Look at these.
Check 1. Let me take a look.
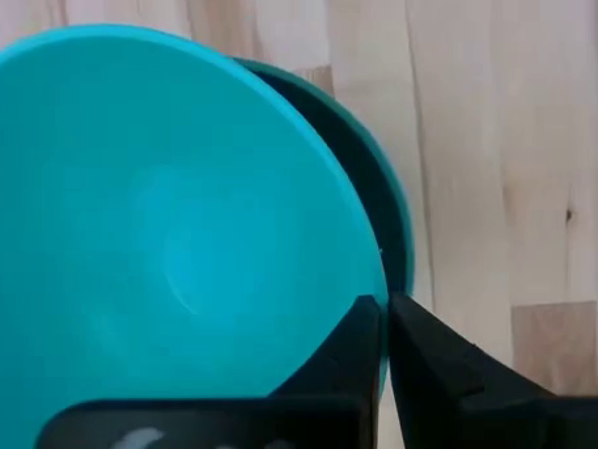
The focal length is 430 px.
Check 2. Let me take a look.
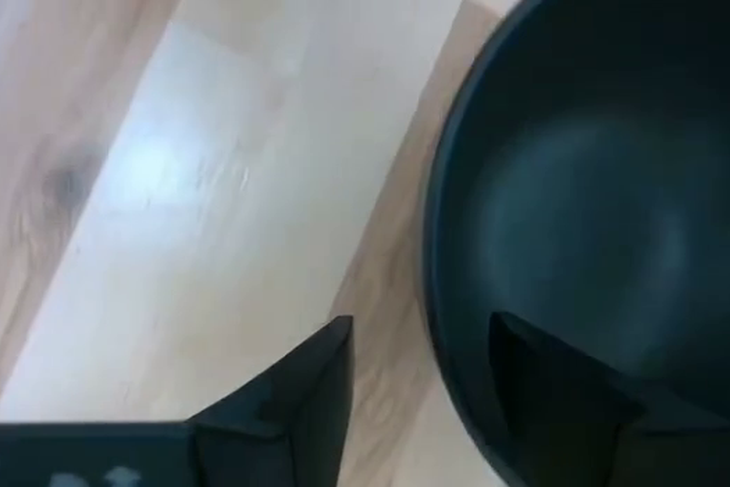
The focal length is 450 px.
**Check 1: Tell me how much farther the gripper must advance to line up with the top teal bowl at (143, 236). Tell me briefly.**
2.2 inches or so.

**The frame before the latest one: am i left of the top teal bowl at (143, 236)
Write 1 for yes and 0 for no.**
0

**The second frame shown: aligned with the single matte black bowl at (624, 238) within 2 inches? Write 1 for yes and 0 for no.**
0

